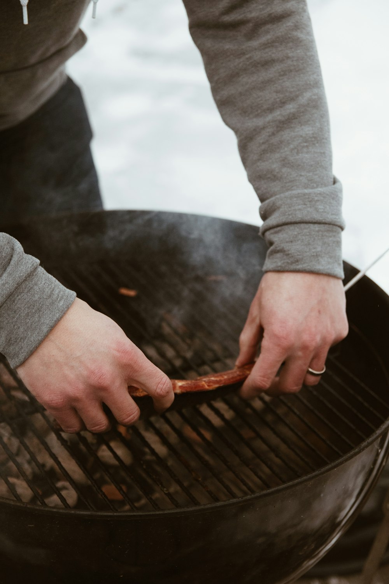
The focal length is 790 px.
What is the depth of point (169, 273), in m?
1.280
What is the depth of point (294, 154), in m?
0.946
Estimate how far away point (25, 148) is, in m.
1.324
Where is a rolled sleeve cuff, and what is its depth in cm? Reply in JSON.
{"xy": [305, 249], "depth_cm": 90.8}
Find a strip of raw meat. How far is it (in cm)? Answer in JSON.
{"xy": [203, 382], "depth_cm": 93.8}
